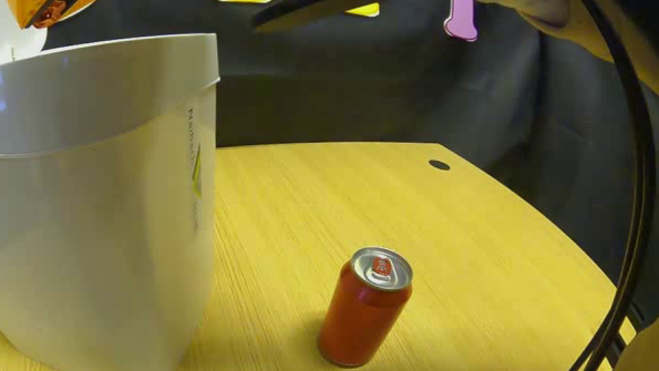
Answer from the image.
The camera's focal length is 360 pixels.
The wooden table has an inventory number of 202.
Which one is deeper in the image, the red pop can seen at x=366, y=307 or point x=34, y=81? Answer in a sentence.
The red pop can seen at x=366, y=307 is farther.
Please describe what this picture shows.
A red drinks can and a white bin are on a light wooden table in front of a dark backdrop, with a black cable at the right.
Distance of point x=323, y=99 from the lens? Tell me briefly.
About 0.719m from the camera.
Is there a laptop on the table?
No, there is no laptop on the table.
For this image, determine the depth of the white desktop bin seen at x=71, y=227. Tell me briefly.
Maybe 0.118m.
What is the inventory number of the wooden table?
Number 202
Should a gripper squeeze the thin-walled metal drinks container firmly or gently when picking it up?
Gently
